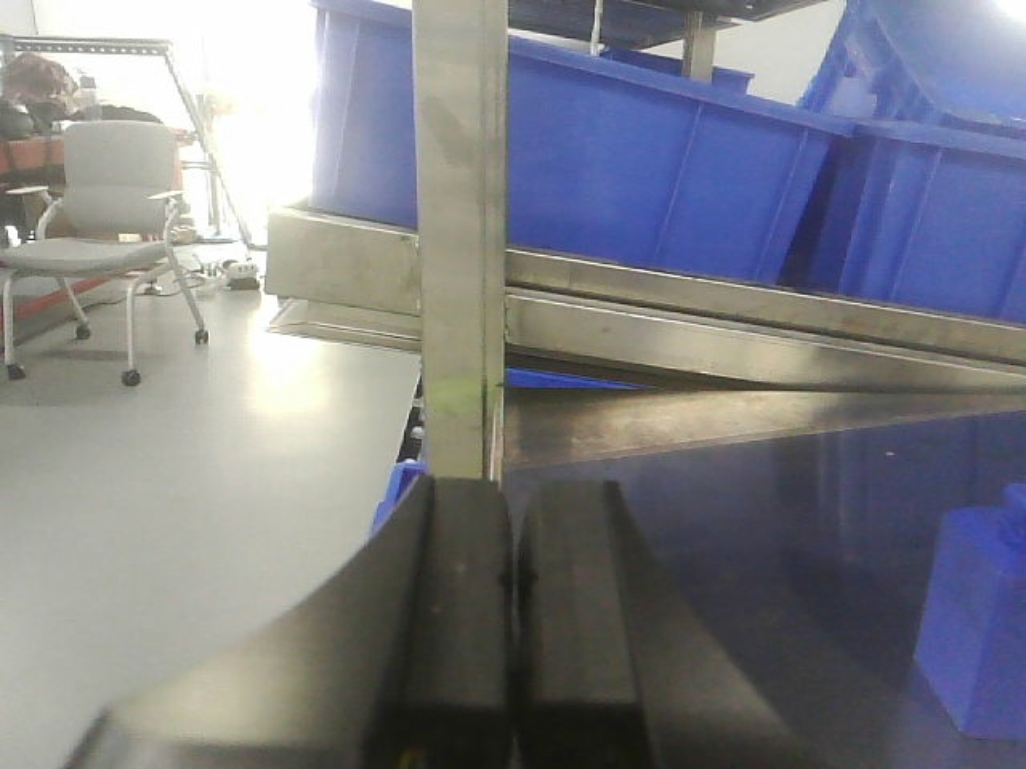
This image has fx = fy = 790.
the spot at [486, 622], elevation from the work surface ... 15.3 centimeters
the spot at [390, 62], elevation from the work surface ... 24.7 centimeters
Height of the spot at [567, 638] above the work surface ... 15.5 centimeters
